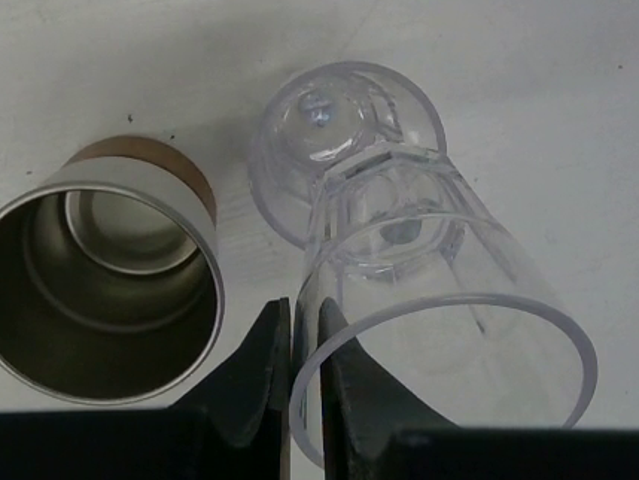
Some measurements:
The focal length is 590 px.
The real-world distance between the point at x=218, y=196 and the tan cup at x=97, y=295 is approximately 7 cm.
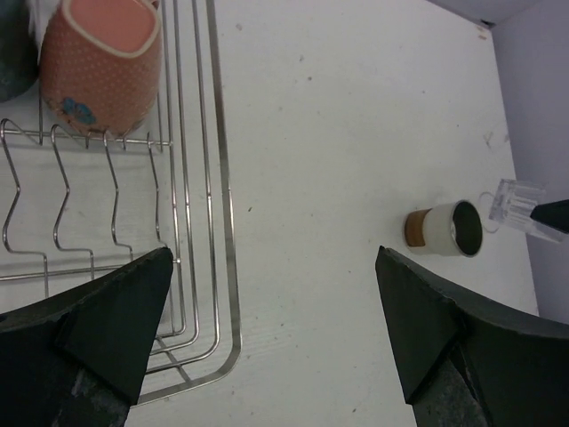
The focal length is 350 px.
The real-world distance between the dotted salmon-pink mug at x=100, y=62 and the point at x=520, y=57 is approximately 88 cm.
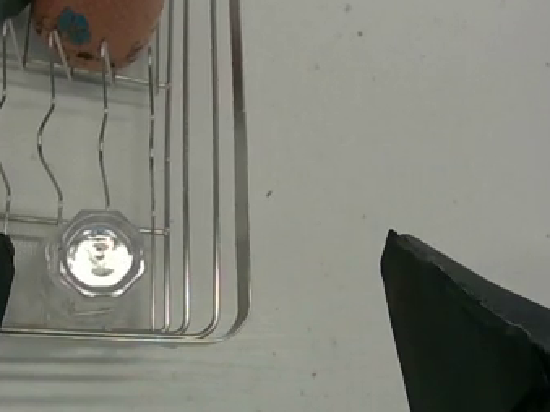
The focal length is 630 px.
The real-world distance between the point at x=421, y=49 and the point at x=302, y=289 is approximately 29 cm.
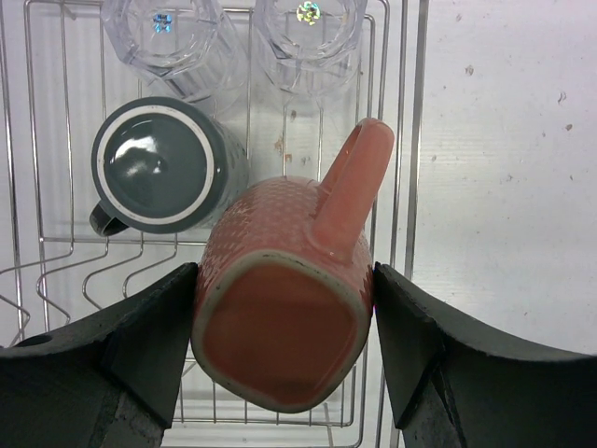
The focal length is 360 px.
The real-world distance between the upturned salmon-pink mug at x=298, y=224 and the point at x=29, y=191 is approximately 33 cm.
